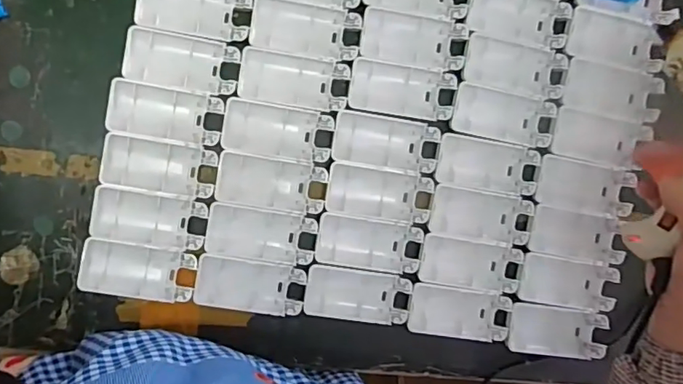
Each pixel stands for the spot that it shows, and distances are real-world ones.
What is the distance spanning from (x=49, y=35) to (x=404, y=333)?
40.1 cm

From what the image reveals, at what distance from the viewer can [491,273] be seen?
0.511m

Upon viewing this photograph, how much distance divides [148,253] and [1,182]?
13.7cm

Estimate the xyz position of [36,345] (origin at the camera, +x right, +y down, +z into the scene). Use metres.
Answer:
(-0.260, 0.131, 0.435)

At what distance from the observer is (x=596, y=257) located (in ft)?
1.707

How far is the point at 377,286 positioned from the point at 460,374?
115 millimetres

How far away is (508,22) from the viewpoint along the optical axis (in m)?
0.498

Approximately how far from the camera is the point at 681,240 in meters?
0.393

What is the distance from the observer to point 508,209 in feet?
1.685

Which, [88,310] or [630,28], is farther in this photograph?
[630,28]

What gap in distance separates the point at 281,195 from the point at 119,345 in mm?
185

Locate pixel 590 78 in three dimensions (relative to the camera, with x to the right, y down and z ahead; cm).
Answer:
(22.4, -10.3, 51.5)

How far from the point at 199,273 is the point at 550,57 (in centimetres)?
36.7

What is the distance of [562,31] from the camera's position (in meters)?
0.506

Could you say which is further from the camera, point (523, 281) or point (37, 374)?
point (523, 281)

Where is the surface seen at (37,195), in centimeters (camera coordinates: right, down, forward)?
(-25.7, 0.3, 43.4)

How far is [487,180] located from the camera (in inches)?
19.67

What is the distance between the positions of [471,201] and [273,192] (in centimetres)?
18.1

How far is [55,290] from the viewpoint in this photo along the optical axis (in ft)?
1.442

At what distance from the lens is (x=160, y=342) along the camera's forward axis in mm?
356

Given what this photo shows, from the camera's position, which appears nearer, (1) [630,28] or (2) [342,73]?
(2) [342,73]
